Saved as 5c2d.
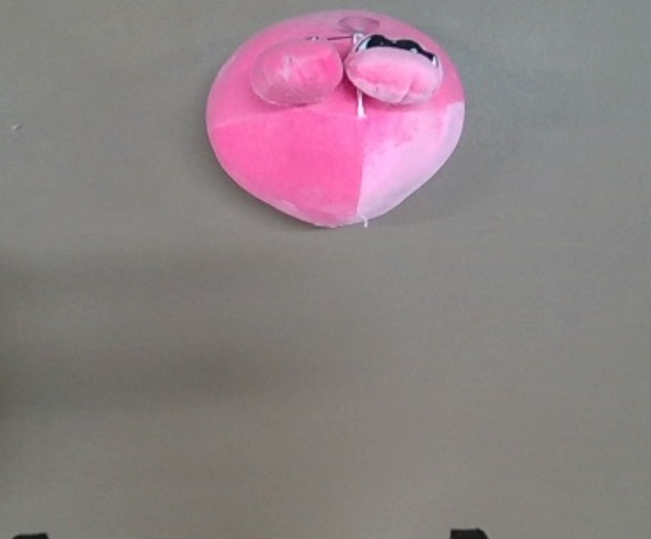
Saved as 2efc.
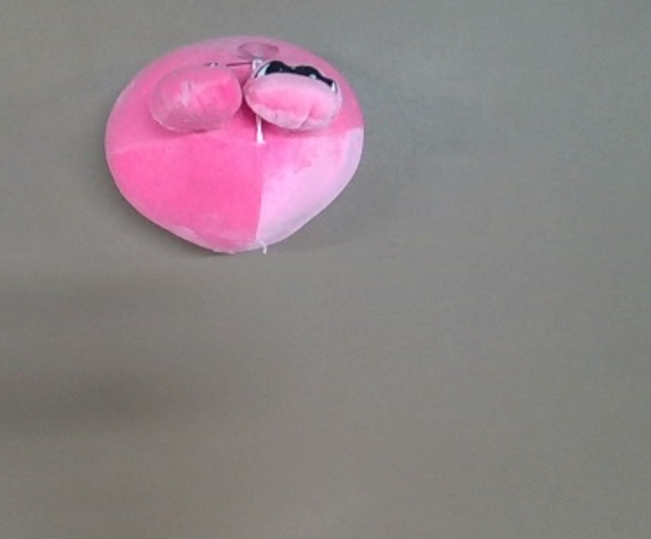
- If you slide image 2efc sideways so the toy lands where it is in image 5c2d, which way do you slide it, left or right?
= right
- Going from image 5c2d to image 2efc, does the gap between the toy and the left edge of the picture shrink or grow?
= shrink
